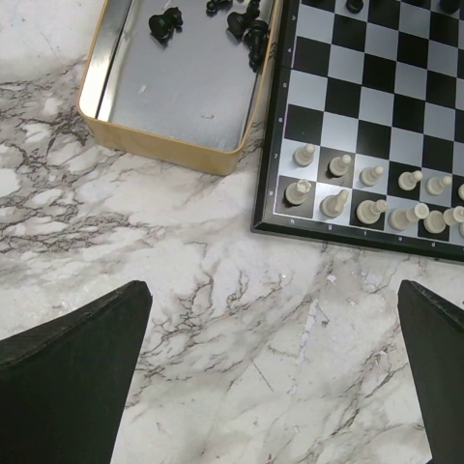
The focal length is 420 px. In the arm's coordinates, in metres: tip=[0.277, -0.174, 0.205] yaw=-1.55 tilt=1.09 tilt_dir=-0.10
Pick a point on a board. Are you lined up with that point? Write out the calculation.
Board: at (407, 89)
Spot straight below the gripper: (225, 308)
Gap right in the image ≈ 0.155 m
Gap up in the image ≈ 0.197 m
Image right, in the arm's axes = (cos(yaw), sin(yaw)) = (cos(-1.55), sin(-1.55)) = (0.021, -1.000)
Image up, in the arm's axes = (-sin(yaw), cos(yaw)) = (1.000, 0.021)
Move = gap right * image right + gap up * image up = 0.155 * (0.021, -1.000) + 0.197 * (1.000, 0.021) = (0.200, -0.151) m
Target = tip + move = (0.277, -0.174) + (0.200, -0.151) = (0.477, -0.325) m
Length of the move = sqrt(0.200^2 + (-0.151)^2) = 0.251 m
Lined up (within 0.02 m)? 0.251 >= 0.02, so no
